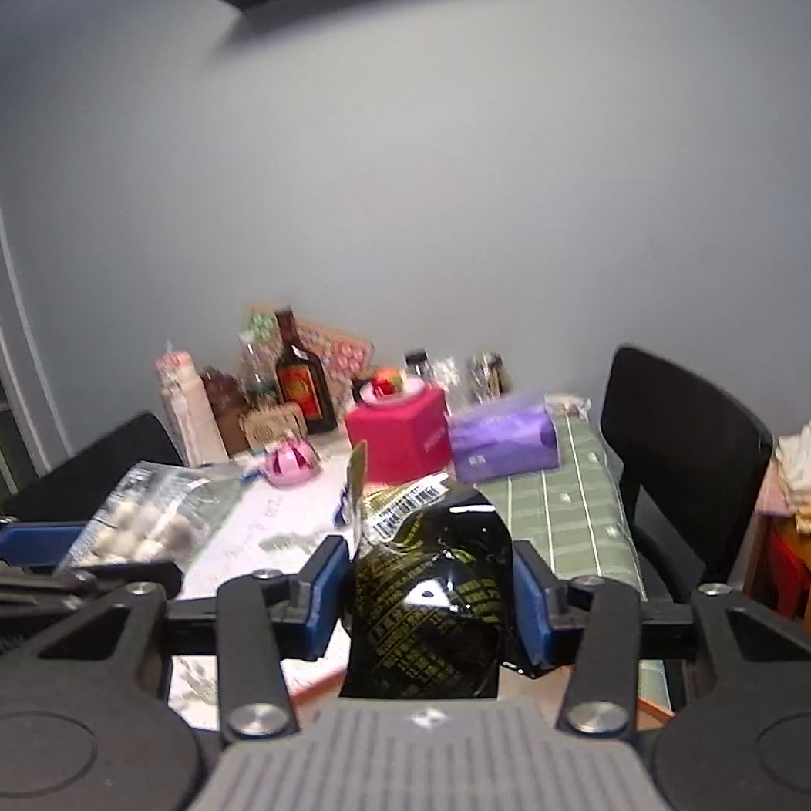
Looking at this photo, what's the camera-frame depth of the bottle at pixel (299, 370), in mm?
1064 millimetres
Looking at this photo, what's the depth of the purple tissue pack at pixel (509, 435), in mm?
778 millimetres
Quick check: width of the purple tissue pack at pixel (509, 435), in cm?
14.2 centimetres
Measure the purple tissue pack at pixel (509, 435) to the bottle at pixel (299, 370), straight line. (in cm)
46.7 centimetres
